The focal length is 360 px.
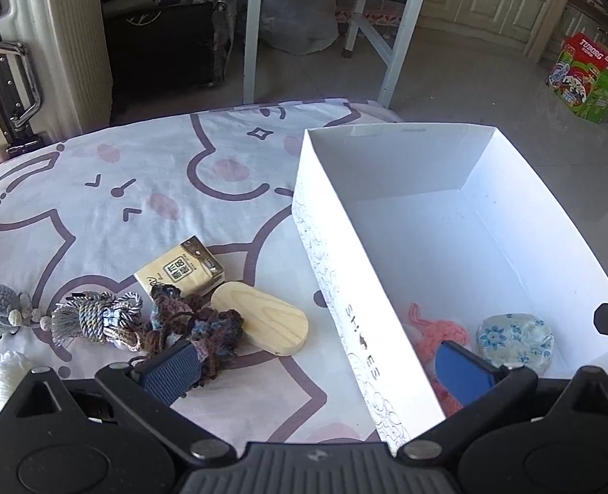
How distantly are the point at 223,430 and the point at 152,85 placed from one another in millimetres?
803

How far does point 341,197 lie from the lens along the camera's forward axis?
16.36 inches

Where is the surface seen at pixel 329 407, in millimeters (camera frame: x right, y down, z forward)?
(22, 138, 291)

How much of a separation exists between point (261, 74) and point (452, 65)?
759mm

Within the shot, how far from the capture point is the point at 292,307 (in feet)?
1.048

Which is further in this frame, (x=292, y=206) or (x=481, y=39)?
(x=481, y=39)

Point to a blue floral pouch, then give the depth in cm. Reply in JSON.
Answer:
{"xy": [515, 337], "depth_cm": 32.3}

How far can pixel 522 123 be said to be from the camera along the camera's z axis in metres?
1.013

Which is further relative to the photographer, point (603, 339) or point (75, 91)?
point (75, 91)

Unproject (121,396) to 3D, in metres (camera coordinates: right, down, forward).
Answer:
(-0.045, 0.036, 0.075)

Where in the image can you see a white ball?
(8, 373)

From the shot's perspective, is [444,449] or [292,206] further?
[292,206]

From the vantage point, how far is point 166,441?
2.40 inches

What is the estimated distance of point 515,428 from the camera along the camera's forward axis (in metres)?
0.058

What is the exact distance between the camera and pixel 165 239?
37.0 cm

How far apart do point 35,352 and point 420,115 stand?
3.181ft

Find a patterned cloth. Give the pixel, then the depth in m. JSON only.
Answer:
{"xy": [123, 196], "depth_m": 0.397}

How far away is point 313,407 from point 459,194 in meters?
0.351

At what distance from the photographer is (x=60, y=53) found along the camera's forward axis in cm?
36.0

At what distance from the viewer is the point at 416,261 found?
1.290 feet

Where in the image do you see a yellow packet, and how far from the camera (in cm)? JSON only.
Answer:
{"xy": [179, 270], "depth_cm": 32.1}

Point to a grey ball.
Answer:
(0, 311)

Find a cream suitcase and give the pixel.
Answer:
(17,33)
